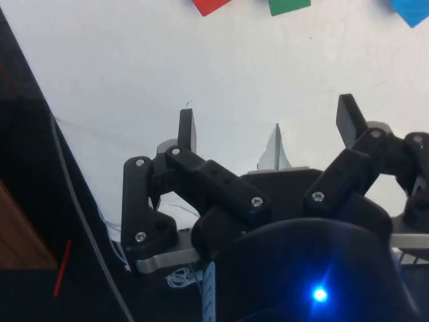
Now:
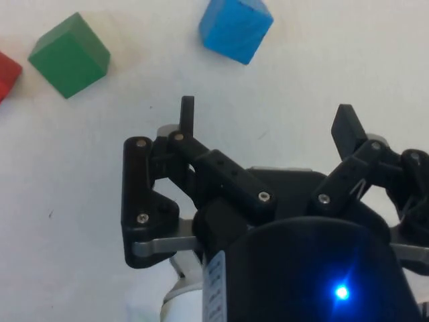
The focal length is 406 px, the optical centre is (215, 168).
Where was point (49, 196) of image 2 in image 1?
[195, 88]
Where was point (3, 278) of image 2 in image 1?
[122, 144]
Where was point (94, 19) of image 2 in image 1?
out of view
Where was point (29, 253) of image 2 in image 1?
[154, 130]
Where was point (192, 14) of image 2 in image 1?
out of view
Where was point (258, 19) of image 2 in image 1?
out of view
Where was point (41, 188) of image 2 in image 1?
[194, 79]
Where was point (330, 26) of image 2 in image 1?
out of view
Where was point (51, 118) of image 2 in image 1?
[233, 25]
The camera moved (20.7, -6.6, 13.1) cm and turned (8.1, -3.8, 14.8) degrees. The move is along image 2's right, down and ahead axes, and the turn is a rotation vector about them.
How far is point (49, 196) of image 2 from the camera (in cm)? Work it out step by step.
In image 1: (195, 88)
Lens distortion: small
Without the rotation = (195, 88) rotated by (-8.1, 3.8, -14.8) degrees = (210, 150)
Shift in x = 210 - 49 = 161 px
Pixels from centre = 210 - 215 = -5 px
Depth = (focal length × move right - pixels from centre × move ahead) / shift = (406 × 20.7 - (-5) × 13.1) / 161 = (8404.2 - (-65.5)) / 161 = 8469.7 / 161 = 52.6 cm
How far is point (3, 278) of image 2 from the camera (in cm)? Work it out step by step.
In image 1: (122, 144)
Lens distortion: small
Without the rotation = (122, 144) rotated by (-8.1, 3.8, -14.8) degrees = (154, 222)
Shift in x = 154 - 3 = 151 px
Pixels from centre = 154 - 215 = -61 px
Depth = (focal length × move right - pixels from centre × move ahead) / shift = (406 × 20.7 - (-61) × 13.1) / 151 = (8404.2 - (-799.1)) / 151 = 9203.3 / 151 = 60.9 cm
